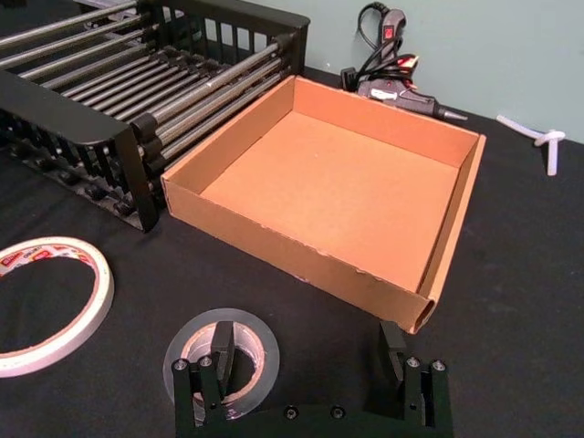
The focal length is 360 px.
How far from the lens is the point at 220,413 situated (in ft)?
0.462

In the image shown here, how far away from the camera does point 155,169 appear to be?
25.7 centimetres

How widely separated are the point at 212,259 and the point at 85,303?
84mm

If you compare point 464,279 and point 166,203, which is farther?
point 166,203

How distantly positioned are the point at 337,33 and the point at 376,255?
12.38 inches

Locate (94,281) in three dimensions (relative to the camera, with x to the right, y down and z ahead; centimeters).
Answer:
(-13.4, 3.8, 23.9)

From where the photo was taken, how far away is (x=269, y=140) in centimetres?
35.9

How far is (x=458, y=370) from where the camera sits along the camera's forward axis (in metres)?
0.213

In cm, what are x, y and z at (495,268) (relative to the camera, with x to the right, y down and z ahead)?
(15.0, 3.3, 26.7)

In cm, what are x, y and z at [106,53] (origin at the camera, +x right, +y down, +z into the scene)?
(-21.8, -19.9, 41.3)

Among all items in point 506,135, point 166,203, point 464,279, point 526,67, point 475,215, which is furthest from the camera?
point 506,135

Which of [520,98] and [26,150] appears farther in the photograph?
[520,98]

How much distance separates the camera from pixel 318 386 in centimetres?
20.2

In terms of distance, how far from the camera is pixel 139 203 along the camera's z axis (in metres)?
0.247

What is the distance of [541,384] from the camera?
0.210 meters

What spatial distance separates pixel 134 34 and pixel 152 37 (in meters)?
0.029

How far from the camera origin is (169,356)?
18.7 centimetres

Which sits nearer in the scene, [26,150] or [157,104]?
[26,150]

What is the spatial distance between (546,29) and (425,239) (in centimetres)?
25.1

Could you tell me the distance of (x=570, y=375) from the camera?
215 mm

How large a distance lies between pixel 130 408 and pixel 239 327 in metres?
0.070

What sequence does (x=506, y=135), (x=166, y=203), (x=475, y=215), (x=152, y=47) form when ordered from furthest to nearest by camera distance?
(x=152, y=47) > (x=506, y=135) > (x=475, y=215) > (x=166, y=203)

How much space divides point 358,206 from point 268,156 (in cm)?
10.0
